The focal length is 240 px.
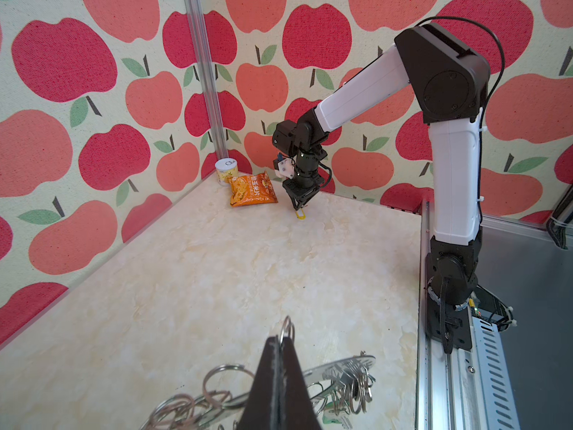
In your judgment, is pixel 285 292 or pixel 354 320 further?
pixel 285 292

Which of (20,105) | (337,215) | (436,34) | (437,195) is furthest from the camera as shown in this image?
(337,215)

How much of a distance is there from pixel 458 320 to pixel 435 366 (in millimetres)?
94

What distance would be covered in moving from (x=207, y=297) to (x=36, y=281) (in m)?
0.37

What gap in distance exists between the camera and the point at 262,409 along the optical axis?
6.2 centimetres

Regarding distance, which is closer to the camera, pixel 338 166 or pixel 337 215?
pixel 337 215

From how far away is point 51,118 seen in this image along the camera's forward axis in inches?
18.53

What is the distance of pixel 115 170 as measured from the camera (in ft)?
1.99

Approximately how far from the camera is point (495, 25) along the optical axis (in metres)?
0.49

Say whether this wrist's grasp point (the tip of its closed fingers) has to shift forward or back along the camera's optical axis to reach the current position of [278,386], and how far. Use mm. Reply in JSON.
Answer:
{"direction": "back", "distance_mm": 25}

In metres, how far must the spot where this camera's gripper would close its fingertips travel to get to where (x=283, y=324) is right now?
0.39

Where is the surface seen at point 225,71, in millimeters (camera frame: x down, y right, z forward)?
(-439, -202, 774)

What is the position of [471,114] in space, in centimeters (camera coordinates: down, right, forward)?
(-12.1, 23.7, 31.6)

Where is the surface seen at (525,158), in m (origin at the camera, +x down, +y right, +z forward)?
(-0.124, 0.563, 0.590)

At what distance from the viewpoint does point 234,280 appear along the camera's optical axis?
0.55m

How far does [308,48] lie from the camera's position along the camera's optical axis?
636 millimetres

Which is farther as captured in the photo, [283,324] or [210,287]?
[210,287]

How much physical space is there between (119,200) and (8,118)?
0.26 m

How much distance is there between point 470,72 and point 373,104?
139mm

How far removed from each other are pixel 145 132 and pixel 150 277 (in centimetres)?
37.6

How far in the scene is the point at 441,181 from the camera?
1.265 ft

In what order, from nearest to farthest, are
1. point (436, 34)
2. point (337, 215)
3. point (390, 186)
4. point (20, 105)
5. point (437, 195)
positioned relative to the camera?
point (436, 34) < point (437, 195) < point (20, 105) < point (337, 215) < point (390, 186)

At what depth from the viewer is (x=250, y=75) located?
744 mm

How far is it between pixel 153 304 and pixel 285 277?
0.940ft

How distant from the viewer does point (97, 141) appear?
557 mm

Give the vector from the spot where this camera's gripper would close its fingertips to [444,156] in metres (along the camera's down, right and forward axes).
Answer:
(-0.131, 0.238, 0.270)

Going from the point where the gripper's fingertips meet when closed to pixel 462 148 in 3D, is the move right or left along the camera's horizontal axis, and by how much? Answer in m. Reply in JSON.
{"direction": "right", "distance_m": 0.251}
